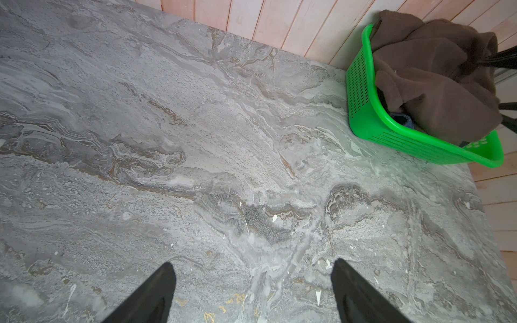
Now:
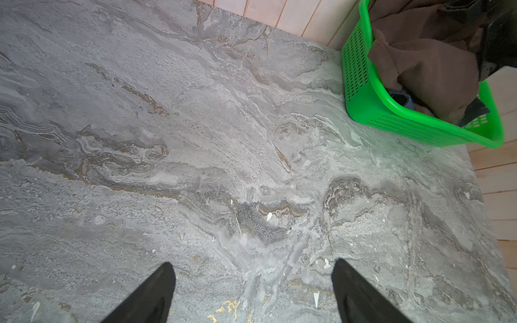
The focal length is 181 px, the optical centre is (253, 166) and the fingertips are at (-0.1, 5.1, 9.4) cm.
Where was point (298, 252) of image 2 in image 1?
[301, 252]
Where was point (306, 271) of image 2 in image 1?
[309, 270]
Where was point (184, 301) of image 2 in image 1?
[197, 291]
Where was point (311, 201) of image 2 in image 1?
[313, 205]
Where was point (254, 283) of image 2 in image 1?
[260, 279]
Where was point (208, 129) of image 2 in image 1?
[220, 138]
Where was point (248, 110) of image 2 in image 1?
[256, 122]
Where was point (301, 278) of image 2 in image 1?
[304, 277]
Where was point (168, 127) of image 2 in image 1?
[186, 136]
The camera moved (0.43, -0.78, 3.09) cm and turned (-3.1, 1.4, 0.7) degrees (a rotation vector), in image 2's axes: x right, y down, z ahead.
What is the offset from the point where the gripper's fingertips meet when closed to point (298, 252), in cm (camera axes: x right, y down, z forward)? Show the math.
Same point in image 1: (301, 252)
Lens distortion: small
Without the rotation = (301, 252) rotated by (3.1, -1.4, -0.7) degrees = (296, 239)
Shift in y = 239 - 252 = -13 px
Pixels from centre = 239 - 166 = 73 px
Depth = (focal length * move down - pixels from centre * move ahead) / shift = (181 * (-0.78) - 73 * 3.09) / (-13) = (-141.18 - 225.57) / (-13) = -366.75 / (-13) = 28.2 cm
Right of the camera: about 7.1 cm
Down from the camera: about 12.5 cm
From the fingertips = (right, down, depth) - fingertips = (7.1, 12.5, 28.2) - (-0.1, 5.1, 9.4) = (7.2, 7.4, 18.8) cm
Is that point where the fingertips would close? no
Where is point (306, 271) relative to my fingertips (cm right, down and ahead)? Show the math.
Same point in image 1: (309, 270)
Lens distortion: small
Without the rotation = (309, 270) rotated by (3.1, -1.4, -0.7) degrees = (304, 256)
Shift in y = 256 - 271 = -15 px
Pixels from centre = 256 - 166 = 90 px
Depth = (focal length * move down - pixels from centre * move ahead) / shift = (181 * (-0.78) - 90 * 3.09) / (-15) = (-141.18 - 278.1) / (-15) = -419.28 / (-15) = 28.0 cm
Right of the camera: about 8.3 cm
Down from the camera: about 15.1 cm
From the fingertips = (right, down, depth) - fingertips = (8.3, 15.1, 28.0) - (-0.1, 5.1, 9.4) = (8.4, 10.0, 18.6) cm
Is that point where the fingertips would close? no
